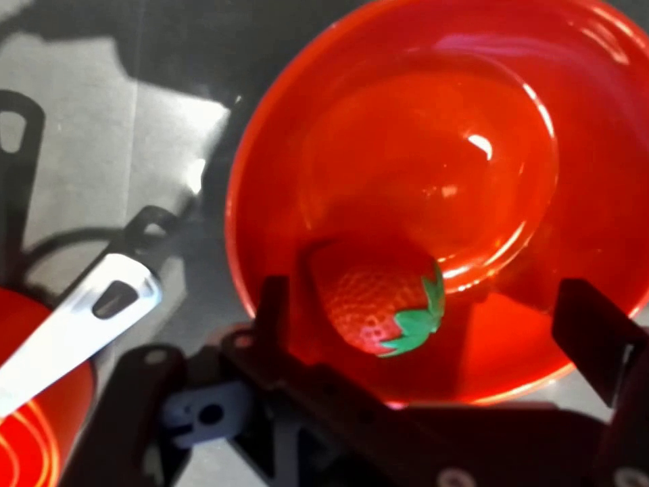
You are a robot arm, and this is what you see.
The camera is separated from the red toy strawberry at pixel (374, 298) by 6.6 in.
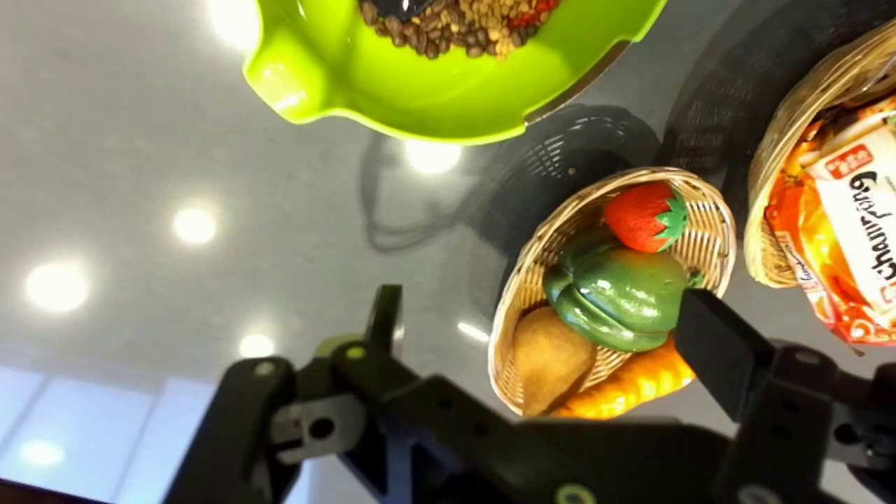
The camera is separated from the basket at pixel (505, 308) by 14.0 in.
